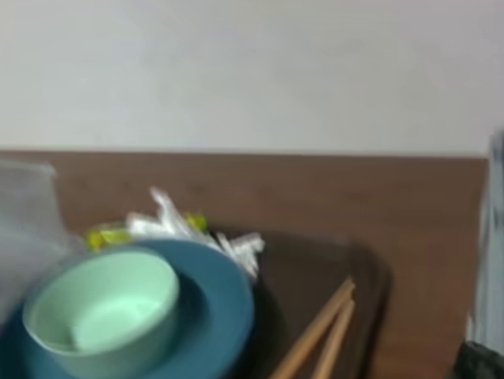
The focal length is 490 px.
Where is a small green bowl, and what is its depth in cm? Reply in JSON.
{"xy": [102, 312], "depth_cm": 42.8}
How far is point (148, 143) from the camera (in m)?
0.750
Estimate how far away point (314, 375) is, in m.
0.341
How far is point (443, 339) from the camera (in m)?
0.348
